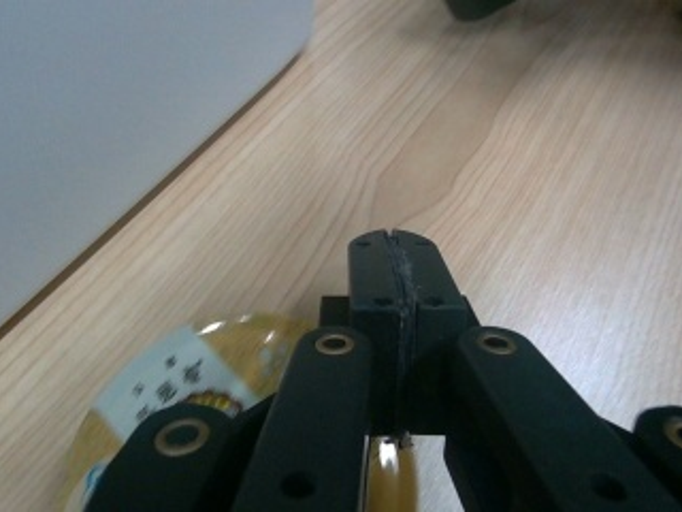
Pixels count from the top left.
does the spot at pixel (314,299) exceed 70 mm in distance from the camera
yes
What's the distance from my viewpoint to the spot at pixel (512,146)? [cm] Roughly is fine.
17 cm, roughly.
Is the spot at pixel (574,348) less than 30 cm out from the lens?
yes
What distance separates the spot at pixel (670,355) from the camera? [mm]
I'd say 134 mm.
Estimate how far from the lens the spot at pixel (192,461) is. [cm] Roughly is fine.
Around 5 cm.
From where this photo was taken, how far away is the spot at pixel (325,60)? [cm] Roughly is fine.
Around 18 cm.
